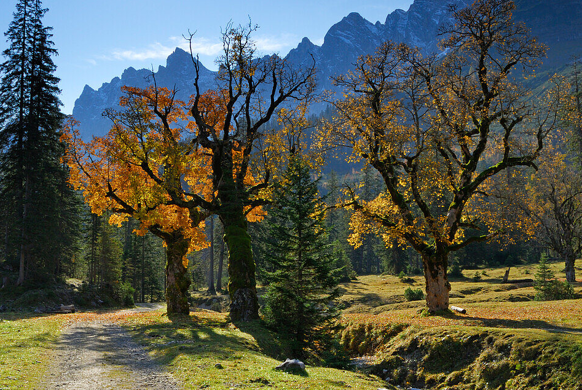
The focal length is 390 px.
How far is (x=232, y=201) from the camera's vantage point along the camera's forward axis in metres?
22.6

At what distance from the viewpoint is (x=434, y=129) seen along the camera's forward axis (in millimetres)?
20808

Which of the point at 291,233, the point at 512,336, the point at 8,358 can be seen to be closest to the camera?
the point at 8,358

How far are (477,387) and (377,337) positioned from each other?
21.6 feet

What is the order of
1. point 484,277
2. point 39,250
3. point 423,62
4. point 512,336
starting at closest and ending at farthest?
point 512,336 < point 423,62 < point 39,250 < point 484,277

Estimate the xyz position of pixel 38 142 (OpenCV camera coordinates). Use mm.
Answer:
(-22629, -4732, 34422)

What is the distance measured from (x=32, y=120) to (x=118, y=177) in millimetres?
17493

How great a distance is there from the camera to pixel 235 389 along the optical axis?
933 centimetres

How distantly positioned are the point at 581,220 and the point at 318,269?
116 ft

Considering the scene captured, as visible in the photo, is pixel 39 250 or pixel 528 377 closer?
pixel 528 377

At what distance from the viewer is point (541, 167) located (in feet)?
122

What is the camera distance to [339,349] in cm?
1676

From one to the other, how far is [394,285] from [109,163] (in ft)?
111

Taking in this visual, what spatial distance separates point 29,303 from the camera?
30.0 metres

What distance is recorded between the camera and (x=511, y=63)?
807 inches

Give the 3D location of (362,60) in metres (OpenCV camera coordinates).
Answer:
(3.99, -7.51, 21.95)

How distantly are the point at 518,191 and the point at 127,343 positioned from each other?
73.0 feet

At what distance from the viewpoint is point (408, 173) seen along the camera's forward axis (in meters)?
22.3

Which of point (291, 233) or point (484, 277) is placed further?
point (484, 277)

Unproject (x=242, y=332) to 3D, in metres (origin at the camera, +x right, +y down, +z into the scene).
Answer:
(-2.27, 6.38, 18.45)

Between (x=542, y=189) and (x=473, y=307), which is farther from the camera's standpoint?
(x=542, y=189)

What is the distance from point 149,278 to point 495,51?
57127 millimetres

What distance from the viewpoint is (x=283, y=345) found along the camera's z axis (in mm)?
16895
